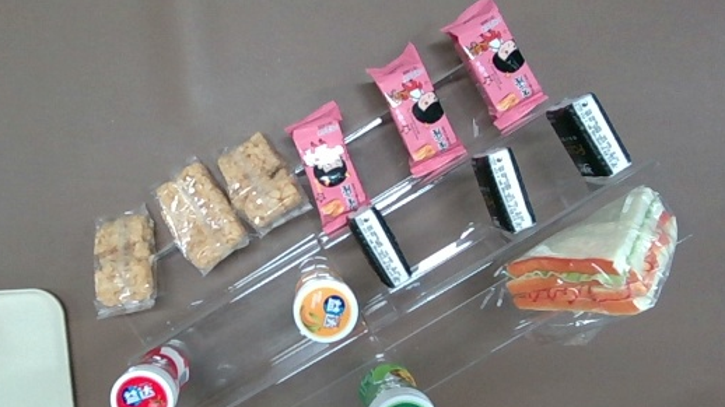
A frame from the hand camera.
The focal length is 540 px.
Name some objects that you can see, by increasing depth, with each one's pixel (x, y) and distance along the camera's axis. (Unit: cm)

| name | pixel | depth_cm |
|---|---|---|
| wrapped sandwich | [616, 260] | 36.5 |
| black wrapped candy bar | [581, 123] | 46.4 |
| black wrapped candy bar | [497, 174] | 46.8 |
| black wrapped candy bar | [379, 246] | 47.6 |
| pink snack packet | [431, 143] | 54.2 |
| pink snack packet | [338, 192] | 54.7 |
| packaged rice cracker | [262, 188] | 56.6 |
| packaged rice cracker | [202, 223] | 57.9 |

